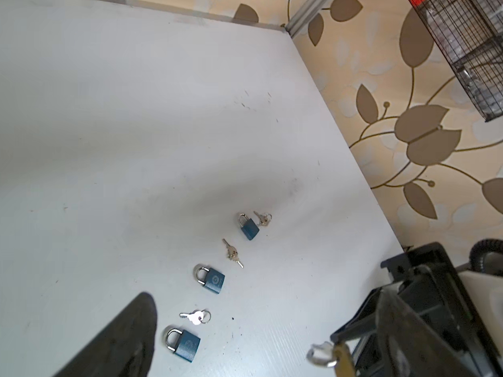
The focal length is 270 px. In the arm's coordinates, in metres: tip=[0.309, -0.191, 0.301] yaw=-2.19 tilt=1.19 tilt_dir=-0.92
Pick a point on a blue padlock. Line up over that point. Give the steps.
Blue padlock: pixel (246, 222)
Spot straight below the gripper: (102, 347)
Offset right in the picture ≈ 0.161 m
Offset up in the picture ≈ 0.164 m
Picture right, in the arm's axes = (cos(yaw), sin(yaw)) = (cos(-2.19), sin(-2.19)) = (-0.580, -0.814)
Picture up, in the arm's axes = (-sin(yaw), cos(yaw)) = (0.814, -0.580)
Move = offset right × picture right + offset up × picture up = 0.161 × (-0.580, -0.814) + 0.164 × (0.814, -0.580) = (0.040, -0.226) m
Goal = tip + move = (0.309, -0.191) + (0.040, -0.226) = (0.349, -0.417) m
Length of the move = √(0.040² + (-0.226)²) = 0.230 m
Already lined up (within 0.02 m)? 0.230 ≥ 0.02, so no
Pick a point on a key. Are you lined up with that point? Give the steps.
Key: pixel (230, 249)
Spot straight below the gripper: (102, 347)
Offset right in the picture ≈ 0.139 m
Offset up in the picture ≈ 0.120 m
Picture right, in the arm's axes = (cos(yaw), sin(yaw)) = (cos(-2.19), sin(-2.19)) = (-0.580, -0.814)
Picture up, in the arm's axes = (-sin(yaw), cos(yaw)) = (0.814, -0.580)
Move = offset right × picture right + offset up × picture up = 0.139 × (-0.580, -0.814) + 0.120 × (0.814, -0.580) = (0.017, -0.183) m
Goal = tip + move = (0.309, -0.191) + (0.017, -0.183) = (0.326, -0.374) m
Length of the move = √(0.017² + (-0.183)²) = 0.184 m
Lined up (within 0.02 m)? 0.184 ≥ 0.02, so no
